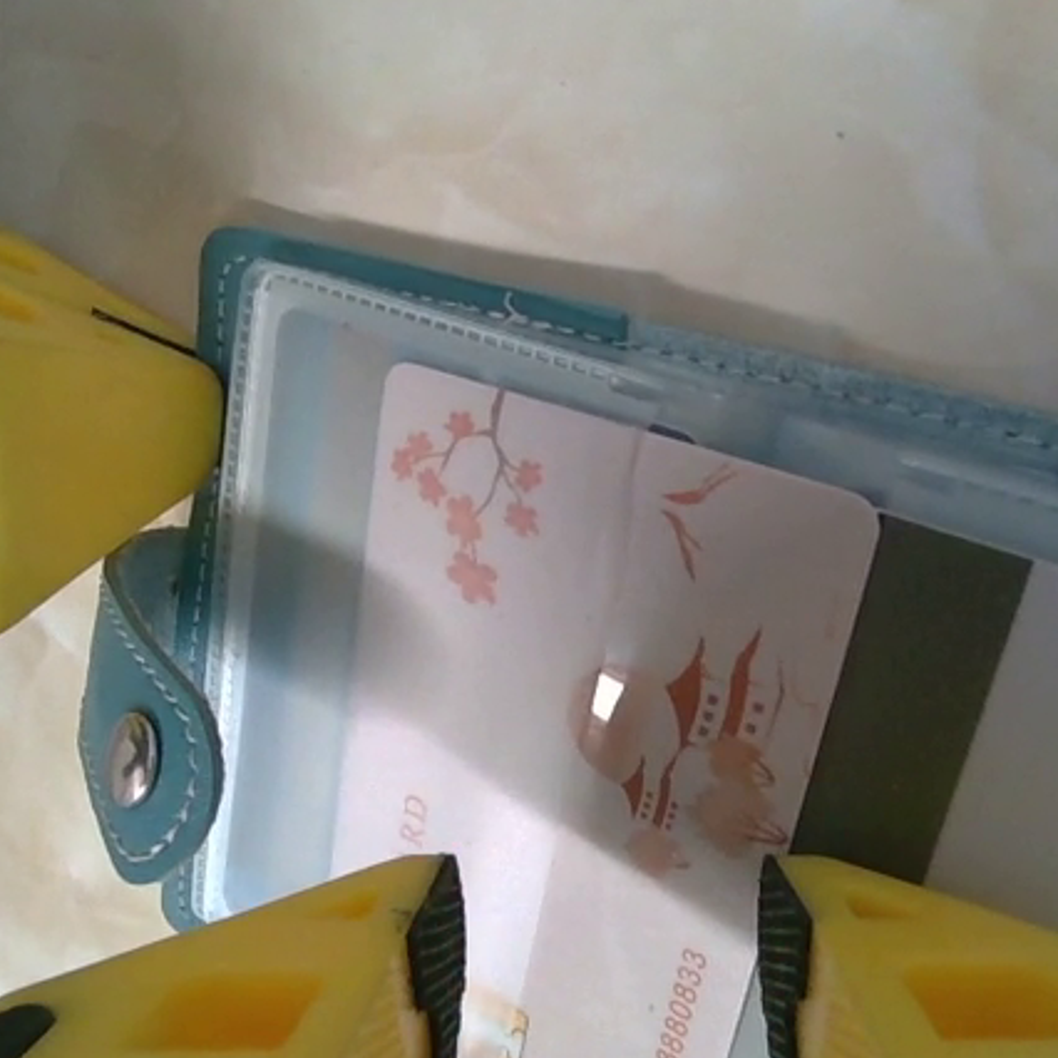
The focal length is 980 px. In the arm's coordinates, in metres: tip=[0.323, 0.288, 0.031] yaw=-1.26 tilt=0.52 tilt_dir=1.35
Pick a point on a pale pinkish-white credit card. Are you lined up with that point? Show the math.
Pale pinkish-white credit card: at (609, 609)
Going straight down, the gripper lands at: (669, 838)
Offset right in the picture ≈ -0.007 m
Offset up in the picture ≈ 0.024 m
Picture right, in the arm's axes = (cos(yaw), sin(yaw)) = (cos(-1.26), sin(-1.26)) = (0.306, -0.952)
Picture up, in the arm's axes = (-sin(yaw), cos(yaw)) = (0.952, 0.306)
Move = offset right × picture right + offset up × picture up = -0.007 × (0.306, -0.952) + 0.024 × (0.952, 0.306) = (0.021, 0.014) m
Target = tip + move = (0.323, 0.288) + (0.021, 0.014) = (0.344, 0.302) m
Distance to move = √(0.021² + 0.014²) = 0.025 m
Lined up (within 0.02 m)? 0.025 ≥ 0.02, so no
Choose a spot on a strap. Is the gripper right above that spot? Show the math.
Strap: at (145, 736)
Going straight down, the gripper lands at: (669, 838)
Offset right in the picture ≈ -0.054 m
Offset up in the picture ≈ 0.010 m
Picture right, in the arm's axes = (cos(yaw), sin(yaw)) = (cos(-1.26), sin(-1.26)) = (0.306, -0.952)
Picture up, in the arm's axes = (-sin(yaw), cos(yaw)) = (0.952, 0.306)
Move = offset right × picture right + offset up × picture up = -0.054 × (0.306, -0.952) + 0.010 × (0.952, 0.306) = (-0.007, 0.054) m
Target = tip + move = (0.323, 0.288) + (-0.007, 0.054) = (0.316, 0.342) m
Distance to move = √((-0.007)² + 0.054²) = 0.054 m
Lined up (within 0.02 m)? 0.054 ≥ 0.02, so no
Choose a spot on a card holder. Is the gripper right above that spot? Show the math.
Card holder: at (994, 492)
Going straight down, the gripper lands at: (669, 838)
Offset right in the picture ≈ 0.031 m
Offset up in the picture ≈ 0.040 m
Picture right, in the arm's axes = (cos(yaw), sin(yaw)) = (cos(-1.26), sin(-1.26)) = (0.306, -0.952)
Picture up, in the arm's axes = (-sin(yaw), cos(yaw)) = (0.952, 0.306)
Move = offset right × picture right + offset up × picture up = 0.031 × (0.306, -0.952) + 0.040 × (0.952, 0.306) = (0.048, -0.017) m
Target = tip + move = (0.323, 0.288) + (0.048, -0.017) = (0.371, 0.271) m
Distance to move = √(0.048² + (-0.017)²) = 0.051 m
Lined up (within 0.02 m)? 0.051 ≥ 0.02, so no
